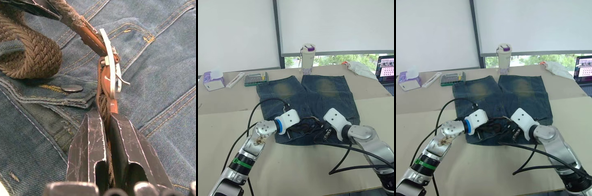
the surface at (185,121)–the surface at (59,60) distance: 13.7 cm.
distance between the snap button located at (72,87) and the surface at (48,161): 6.0 cm.
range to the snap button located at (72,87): 13.6 cm.
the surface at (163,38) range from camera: 20.4 cm.
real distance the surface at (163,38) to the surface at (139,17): 4.1 cm.
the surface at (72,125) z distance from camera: 12.3 cm.
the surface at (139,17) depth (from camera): 21.0 cm.
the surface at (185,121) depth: 16.6 cm.
